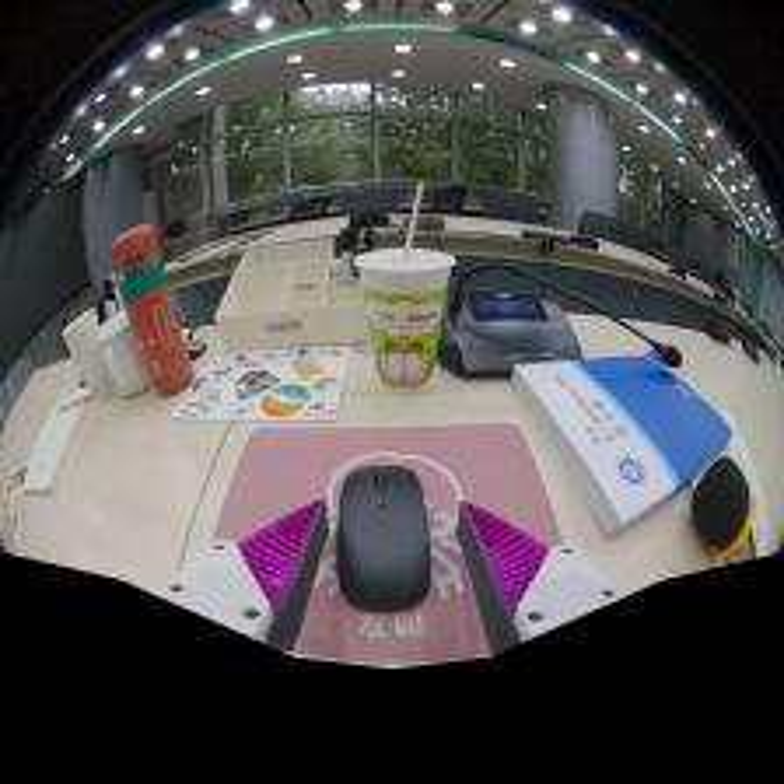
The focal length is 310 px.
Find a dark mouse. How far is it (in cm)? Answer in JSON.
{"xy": [383, 519], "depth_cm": 18.3}
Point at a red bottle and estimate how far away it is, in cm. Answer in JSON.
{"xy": [169, 348], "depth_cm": 30.3}
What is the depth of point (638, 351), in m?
0.404
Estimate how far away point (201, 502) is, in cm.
21.1
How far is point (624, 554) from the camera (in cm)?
15.5
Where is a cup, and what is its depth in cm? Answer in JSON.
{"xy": [404, 295], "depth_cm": 24.9}
